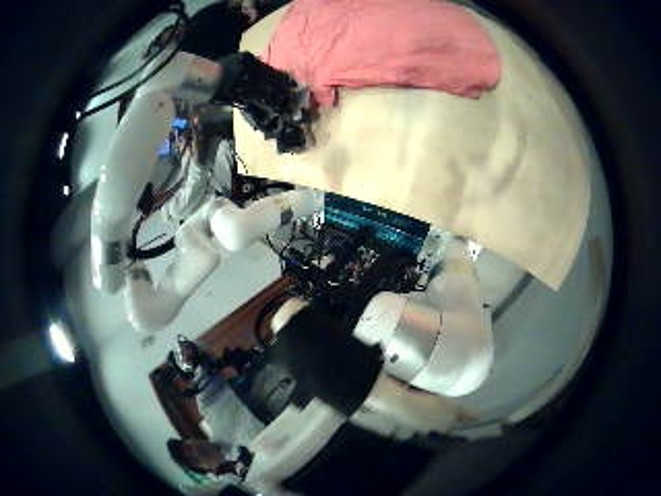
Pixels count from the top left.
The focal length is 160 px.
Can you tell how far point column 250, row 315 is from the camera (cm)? 136.4 centimeters.
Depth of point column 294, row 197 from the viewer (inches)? 17.4 inches.
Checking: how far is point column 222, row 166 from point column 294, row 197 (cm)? 112.2 centimeters.
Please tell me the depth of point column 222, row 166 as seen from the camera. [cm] 107.1 centimeters.
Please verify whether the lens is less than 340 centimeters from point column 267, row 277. Yes.
